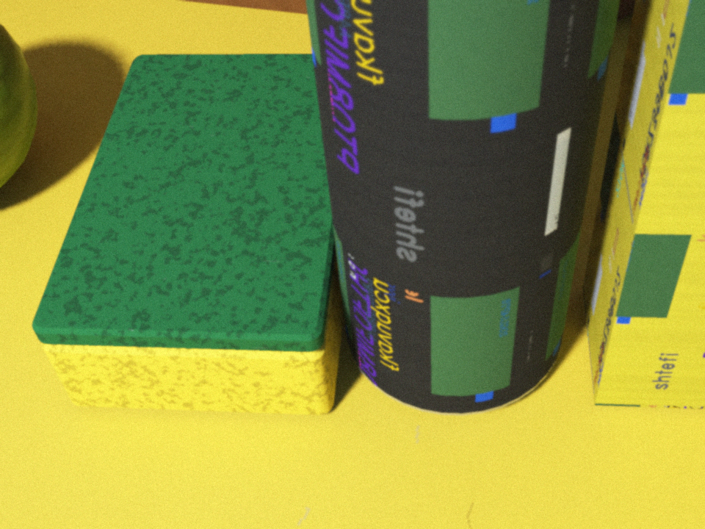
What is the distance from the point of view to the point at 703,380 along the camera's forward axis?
206 mm

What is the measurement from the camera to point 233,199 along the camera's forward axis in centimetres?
22.5

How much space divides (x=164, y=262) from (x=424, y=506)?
0.079 meters

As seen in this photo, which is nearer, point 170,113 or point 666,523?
point 666,523

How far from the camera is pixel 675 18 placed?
144mm

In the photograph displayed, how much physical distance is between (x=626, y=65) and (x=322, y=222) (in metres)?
0.076

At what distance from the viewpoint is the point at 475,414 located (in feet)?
0.718

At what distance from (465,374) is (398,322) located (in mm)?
20

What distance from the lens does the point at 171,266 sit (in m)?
0.213

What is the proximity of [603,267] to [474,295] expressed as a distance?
0.042 meters

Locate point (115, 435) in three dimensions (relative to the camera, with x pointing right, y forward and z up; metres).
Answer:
(-0.056, 0.222, -0.040)

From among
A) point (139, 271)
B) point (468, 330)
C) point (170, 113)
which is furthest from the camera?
point (170, 113)

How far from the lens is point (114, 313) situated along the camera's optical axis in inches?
8.06

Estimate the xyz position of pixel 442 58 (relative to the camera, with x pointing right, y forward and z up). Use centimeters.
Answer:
(1.3, 14.0, 3.1)

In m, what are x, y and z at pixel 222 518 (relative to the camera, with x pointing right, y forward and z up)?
(-0.028, 0.206, -0.056)

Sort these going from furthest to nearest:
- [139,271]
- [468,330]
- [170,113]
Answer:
[170,113] > [139,271] > [468,330]

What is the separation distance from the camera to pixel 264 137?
239 mm

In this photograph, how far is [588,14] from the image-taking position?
0.463ft

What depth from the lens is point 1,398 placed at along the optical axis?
231mm

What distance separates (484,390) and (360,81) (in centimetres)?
8.5

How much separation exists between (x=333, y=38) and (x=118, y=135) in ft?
0.362

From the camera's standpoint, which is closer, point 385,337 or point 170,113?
point 385,337

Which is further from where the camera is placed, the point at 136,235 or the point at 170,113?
the point at 170,113
